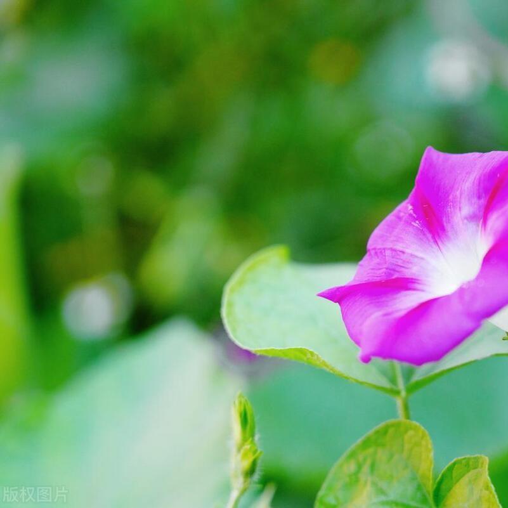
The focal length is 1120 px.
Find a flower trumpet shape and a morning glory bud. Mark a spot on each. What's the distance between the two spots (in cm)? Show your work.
Flower trumpet shape: at (454, 251), depth ≈ 23.7 cm
Morning glory bud: at (243, 444), depth ≈ 22.8 cm
Gap in the image plane ≈ 5.9 cm
Depth gap = 23.7 - 22.8 = 0.9 cm
Distance = √(gap in the image plane² + depth gap²) = √(5.9² + 0.9²) = 6.0 cm
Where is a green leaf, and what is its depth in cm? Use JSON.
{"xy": [319, 329], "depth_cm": 26.8}
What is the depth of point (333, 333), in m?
0.267
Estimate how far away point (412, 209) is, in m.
0.240
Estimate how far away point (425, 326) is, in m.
0.206
